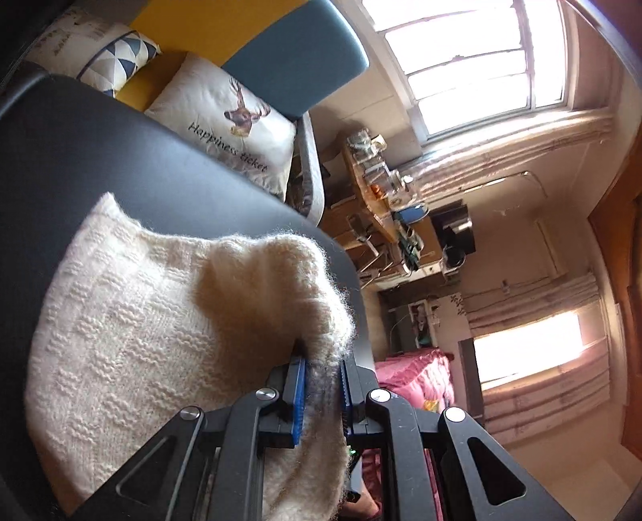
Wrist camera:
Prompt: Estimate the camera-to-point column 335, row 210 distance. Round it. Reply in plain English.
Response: Maybe 4 ft.

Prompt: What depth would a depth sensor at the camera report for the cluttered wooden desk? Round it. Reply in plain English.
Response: That's 4 ft.

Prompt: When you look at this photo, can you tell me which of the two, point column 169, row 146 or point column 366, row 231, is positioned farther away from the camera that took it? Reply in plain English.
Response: Point column 366, row 231 is further away.

